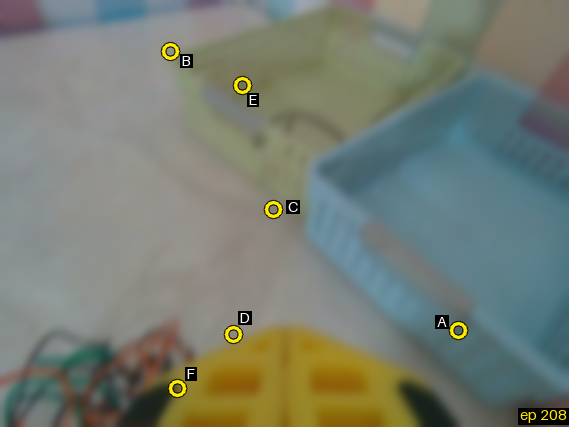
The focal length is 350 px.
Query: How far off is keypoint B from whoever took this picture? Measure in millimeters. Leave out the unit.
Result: 532
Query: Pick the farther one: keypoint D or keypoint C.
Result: keypoint C
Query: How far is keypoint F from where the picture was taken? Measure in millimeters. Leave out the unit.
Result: 63
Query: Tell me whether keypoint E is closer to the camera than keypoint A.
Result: No
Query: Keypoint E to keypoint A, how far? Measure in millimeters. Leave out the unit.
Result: 366
